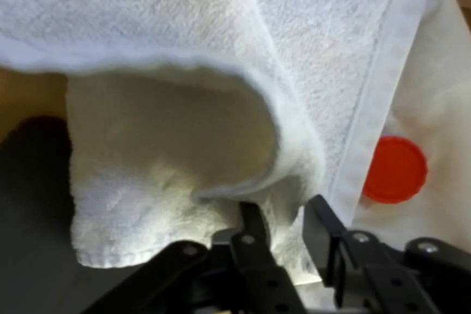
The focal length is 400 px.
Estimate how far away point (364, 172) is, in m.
0.18
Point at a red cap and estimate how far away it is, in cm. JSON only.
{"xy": [394, 170], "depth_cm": 18.5}
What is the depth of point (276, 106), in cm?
13.5
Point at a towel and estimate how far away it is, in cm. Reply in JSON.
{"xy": [188, 27], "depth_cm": 13.5}
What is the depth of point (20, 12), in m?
0.12
